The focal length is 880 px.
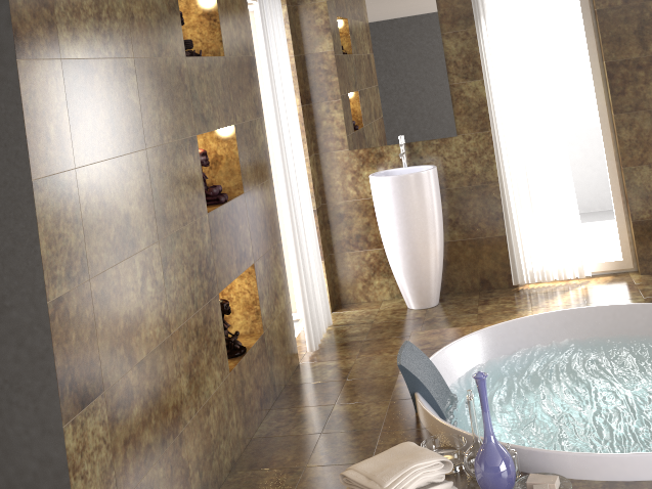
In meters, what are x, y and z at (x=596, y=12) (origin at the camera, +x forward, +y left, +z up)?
(5.80, -1.83, 1.53)

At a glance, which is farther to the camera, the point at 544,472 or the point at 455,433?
the point at 455,433

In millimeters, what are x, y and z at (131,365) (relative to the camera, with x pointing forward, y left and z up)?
(3217, 665, -398)

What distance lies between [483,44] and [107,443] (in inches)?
154

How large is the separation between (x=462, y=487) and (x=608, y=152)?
11.1 ft

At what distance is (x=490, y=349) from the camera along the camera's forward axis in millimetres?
4725

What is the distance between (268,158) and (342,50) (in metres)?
1.39

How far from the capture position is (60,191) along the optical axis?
9.14 feet

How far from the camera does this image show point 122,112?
3250 mm

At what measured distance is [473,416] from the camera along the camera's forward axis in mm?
3373

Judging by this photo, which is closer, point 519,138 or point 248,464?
point 248,464

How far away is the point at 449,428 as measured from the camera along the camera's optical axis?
367 centimetres

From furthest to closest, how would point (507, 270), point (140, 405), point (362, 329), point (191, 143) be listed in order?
point (507, 270)
point (362, 329)
point (191, 143)
point (140, 405)

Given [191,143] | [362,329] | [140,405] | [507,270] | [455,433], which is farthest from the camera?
[507,270]

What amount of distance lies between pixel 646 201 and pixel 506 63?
4.20ft

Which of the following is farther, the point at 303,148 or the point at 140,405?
the point at 303,148

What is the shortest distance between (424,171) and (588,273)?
133 centimetres

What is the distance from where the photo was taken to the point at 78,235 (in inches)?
114

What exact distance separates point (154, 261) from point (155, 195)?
250mm

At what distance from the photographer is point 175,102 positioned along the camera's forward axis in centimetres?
378

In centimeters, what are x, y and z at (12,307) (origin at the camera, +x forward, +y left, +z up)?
(271, 92, -18)

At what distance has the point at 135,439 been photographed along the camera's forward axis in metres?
3.22

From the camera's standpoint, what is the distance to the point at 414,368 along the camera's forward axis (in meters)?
4.13
